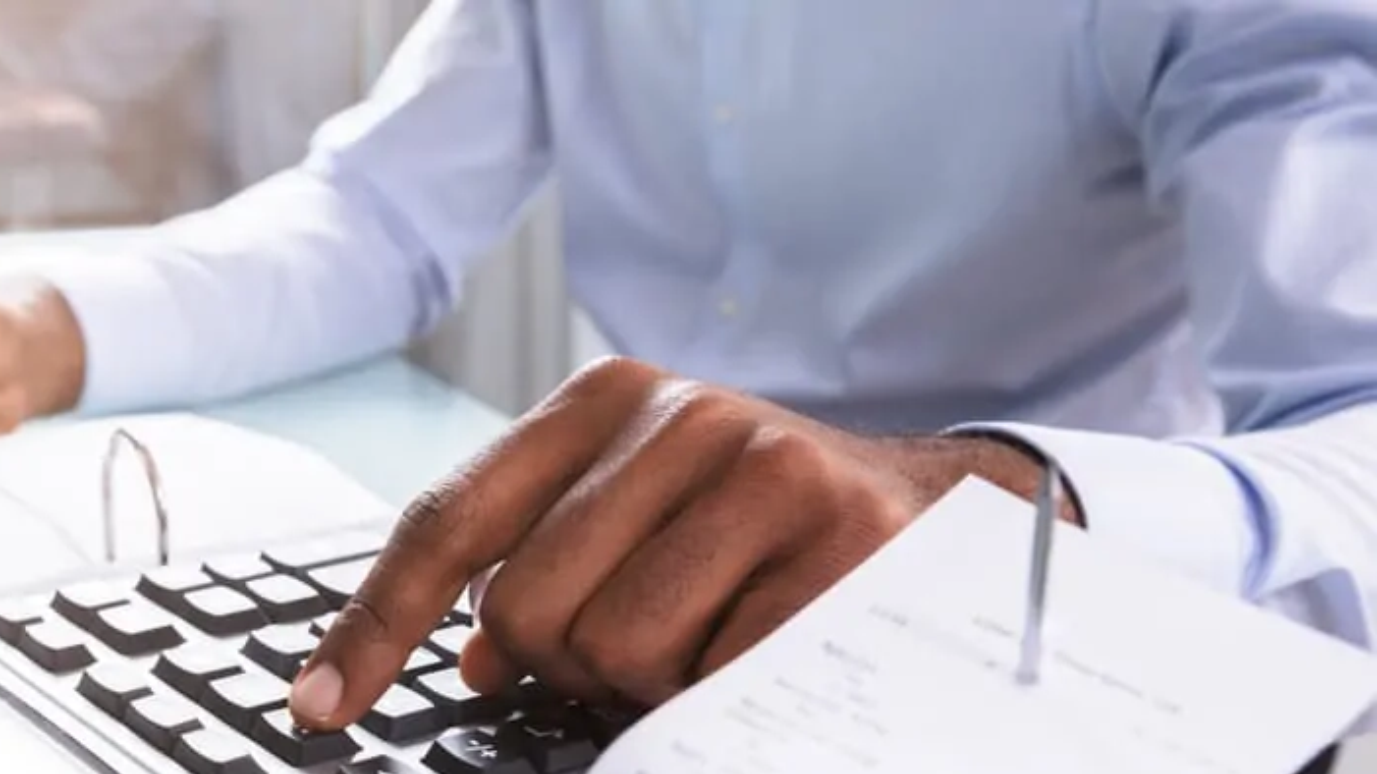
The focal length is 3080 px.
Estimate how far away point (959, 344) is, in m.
0.959
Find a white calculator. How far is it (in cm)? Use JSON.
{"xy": [130, 761], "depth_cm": 58.1}
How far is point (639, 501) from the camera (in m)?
0.592
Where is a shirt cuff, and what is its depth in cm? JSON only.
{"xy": [1152, 499], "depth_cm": 66.1}
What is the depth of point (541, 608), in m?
0.588
